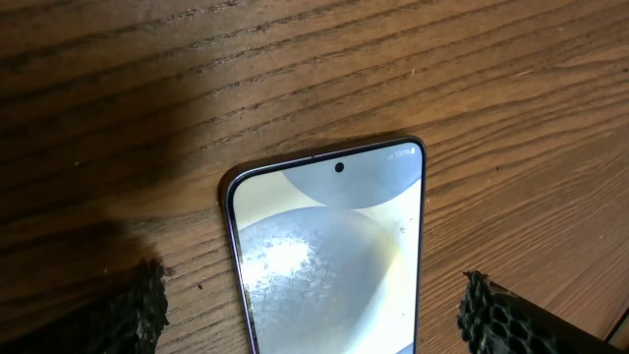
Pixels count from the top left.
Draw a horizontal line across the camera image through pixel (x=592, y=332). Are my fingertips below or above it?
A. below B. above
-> B. above
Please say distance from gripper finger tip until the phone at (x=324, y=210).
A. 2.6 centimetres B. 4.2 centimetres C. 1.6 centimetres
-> A. 2.6 centimetres
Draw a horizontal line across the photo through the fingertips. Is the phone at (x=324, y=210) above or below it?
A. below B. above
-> B. above
